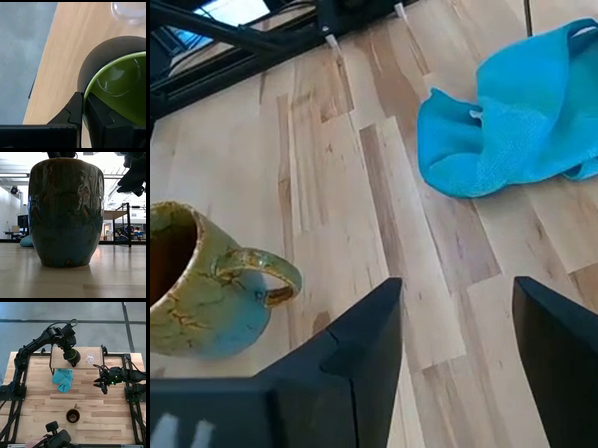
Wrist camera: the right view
Operator: Please estimate how far the brown mug at (156, 280) lies ahead of the gripper tips along its pointing axis. A rough figure will do. Reply in plain English.
Robot: Along where the gripper points, the separation between its tips and the brown mug at (156, 280) is 8 inches.
Operator: left shift needed to align gripper with the brown mug at (156, 280)?
Robot: Yes.
